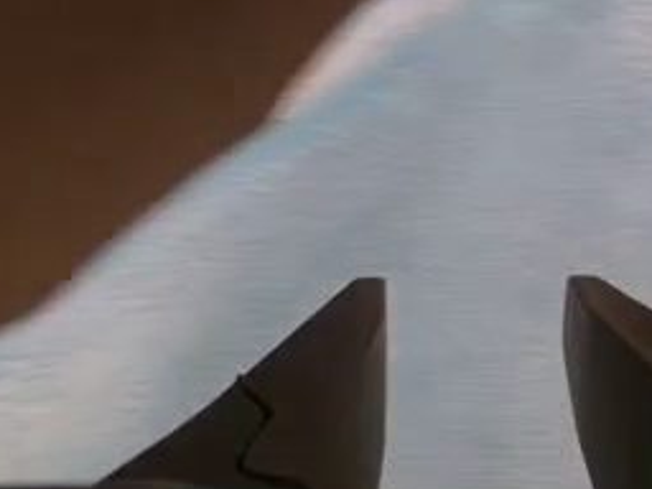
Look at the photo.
camera to the surface at [8, 337] distance pls
I'd estimate 16.9 centimeters.

How far is the surface at [199, 42] from the surface at [8, 337]?
approx 7.5 centimeters

What's the camera depth reading for the surface at [255, 161]?
Roughly 18.3 centimeters.

is the surface at [615, 54] closer than 30 centimeters to the camera
Return a boolean.
true

Guess how far the surface at [245, 16] is from the lens.
Around 19.2 centimeters.

Find the real distance, not the image one, between the surface at [615, 54] and the surface at [255, 161].
About 9.3 centimeters.

